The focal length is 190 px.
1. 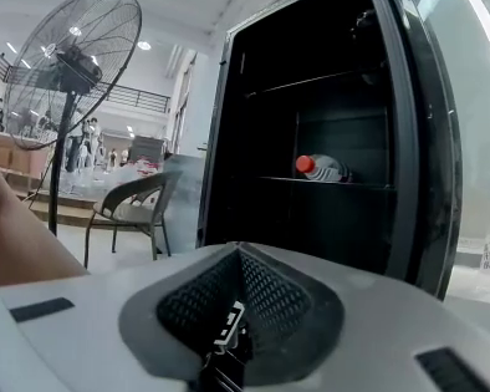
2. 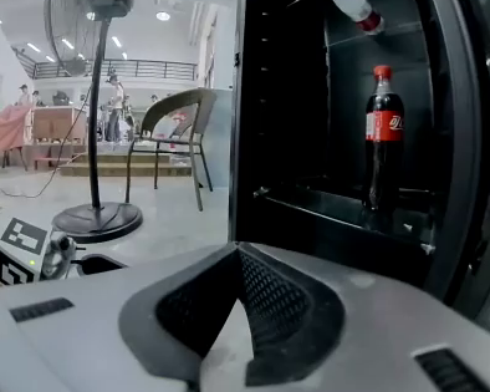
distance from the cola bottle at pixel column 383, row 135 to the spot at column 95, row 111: 41.8 inches
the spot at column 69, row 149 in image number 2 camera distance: 75.3 inches
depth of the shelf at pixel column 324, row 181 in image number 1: 16.0 inches
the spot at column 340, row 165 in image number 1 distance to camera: 16.9 inches
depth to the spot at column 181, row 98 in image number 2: 33.8 inches
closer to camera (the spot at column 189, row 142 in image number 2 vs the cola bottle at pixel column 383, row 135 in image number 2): the cola bottle at pixel column 383, row 135 in image number 2
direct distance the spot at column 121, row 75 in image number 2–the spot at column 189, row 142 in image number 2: 200.4 inches
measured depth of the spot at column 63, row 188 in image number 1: 75.5 inches
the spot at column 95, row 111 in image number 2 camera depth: 26.6 inches
